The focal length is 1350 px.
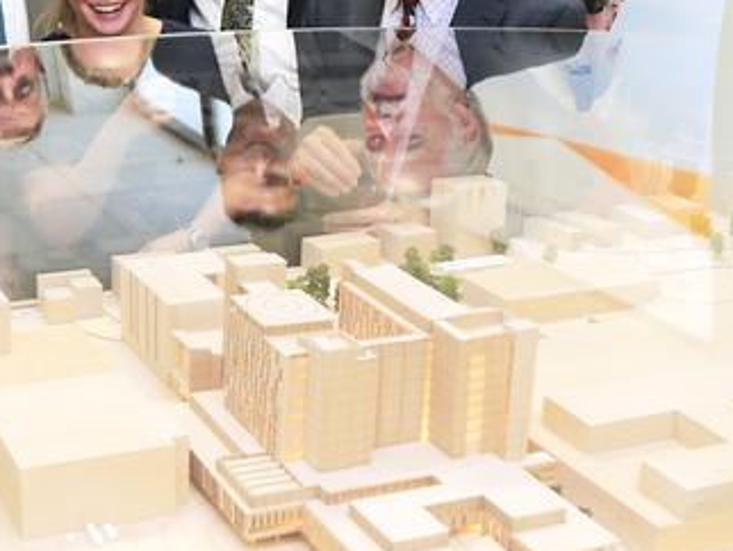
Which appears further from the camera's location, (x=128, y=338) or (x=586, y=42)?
(x=586, y=42)

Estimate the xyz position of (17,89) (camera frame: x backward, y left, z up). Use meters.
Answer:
(-3.37, 0.89, 0.47)

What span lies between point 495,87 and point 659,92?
0.52 metres

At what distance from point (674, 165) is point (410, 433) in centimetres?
137

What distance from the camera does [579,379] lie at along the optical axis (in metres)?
2.80

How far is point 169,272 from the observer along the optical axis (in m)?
3.00

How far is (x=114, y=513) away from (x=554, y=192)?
1.60 m

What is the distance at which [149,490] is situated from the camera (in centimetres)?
232

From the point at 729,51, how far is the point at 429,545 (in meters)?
3.05

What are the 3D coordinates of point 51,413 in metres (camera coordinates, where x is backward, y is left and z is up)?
(-2.46, 0.58, -0.25)

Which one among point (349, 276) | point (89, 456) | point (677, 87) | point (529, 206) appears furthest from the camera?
point (677, 87)

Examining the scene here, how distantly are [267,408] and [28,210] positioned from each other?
3.19ft

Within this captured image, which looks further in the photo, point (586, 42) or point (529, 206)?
point (586, 42)

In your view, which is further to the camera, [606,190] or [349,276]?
[606,190]

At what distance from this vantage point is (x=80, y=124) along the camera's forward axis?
3.32 metres

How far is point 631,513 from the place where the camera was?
237 centimetres

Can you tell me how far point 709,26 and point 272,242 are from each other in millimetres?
2451

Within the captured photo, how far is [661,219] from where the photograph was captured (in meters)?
3.43

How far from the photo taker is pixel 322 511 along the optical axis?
7.48 ft

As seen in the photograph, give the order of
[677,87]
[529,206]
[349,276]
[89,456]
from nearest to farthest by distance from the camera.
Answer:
1. [89,456]
2. [349,276]
3. [529,206]
4. [677,87]

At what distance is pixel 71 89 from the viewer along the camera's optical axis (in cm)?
345

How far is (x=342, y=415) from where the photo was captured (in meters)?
2.41

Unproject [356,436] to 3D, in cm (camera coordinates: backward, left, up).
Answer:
(-243, 2, -28)
